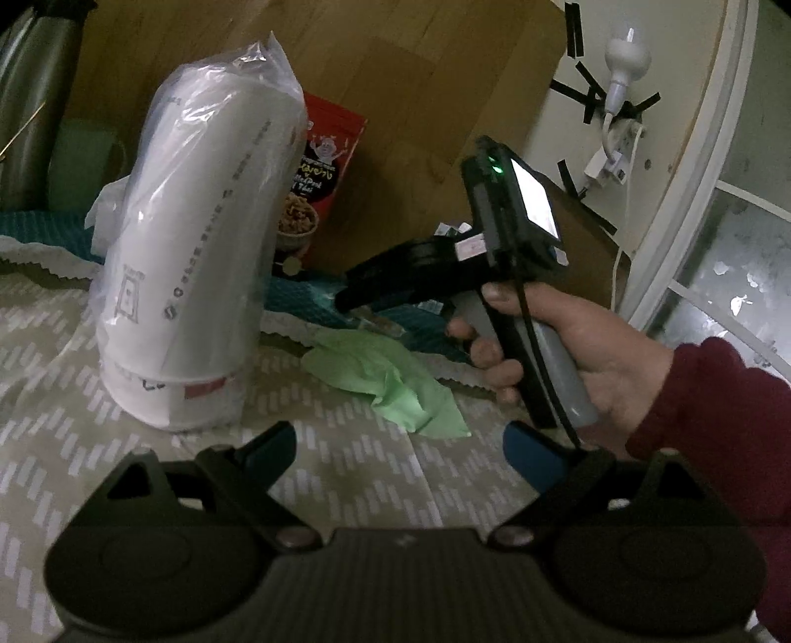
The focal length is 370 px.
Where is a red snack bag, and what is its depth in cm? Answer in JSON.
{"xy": [321, 172], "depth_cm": 32.2}
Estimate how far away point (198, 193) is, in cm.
10.6
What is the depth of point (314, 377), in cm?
23.1
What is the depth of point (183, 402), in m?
0.137
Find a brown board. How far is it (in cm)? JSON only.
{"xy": [395, 75], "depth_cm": 37.1}
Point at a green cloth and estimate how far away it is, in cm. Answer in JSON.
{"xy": [391, 376], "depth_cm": 24.3}
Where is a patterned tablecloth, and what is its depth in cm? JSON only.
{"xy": [345, 476], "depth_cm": 17.1}
